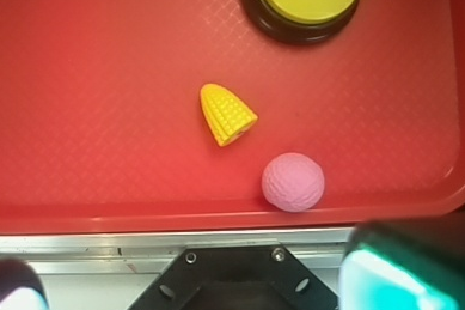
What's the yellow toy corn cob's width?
2.8 cm.
